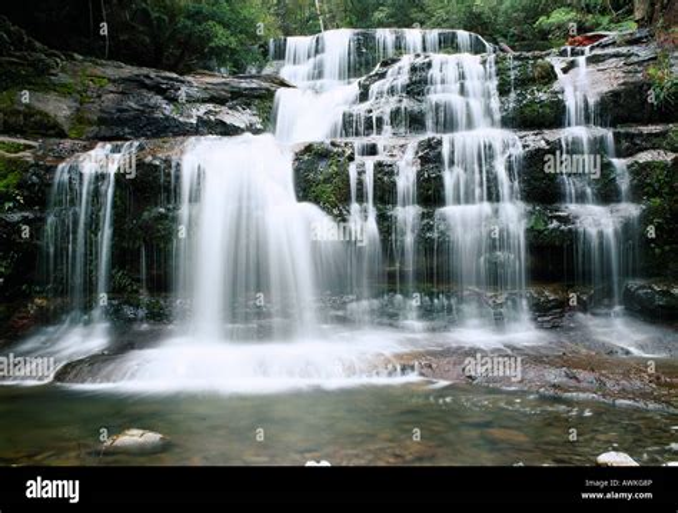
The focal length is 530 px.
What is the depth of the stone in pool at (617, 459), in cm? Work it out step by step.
Endpoints: (596, 462), (637, 462)
True span ≈ 29.2 cm
Span in pixels = 637 − 596 = 41 px
Distance = focal length × true span / span in pixels = 530 × 29.2 / 41 = 377.5 cm
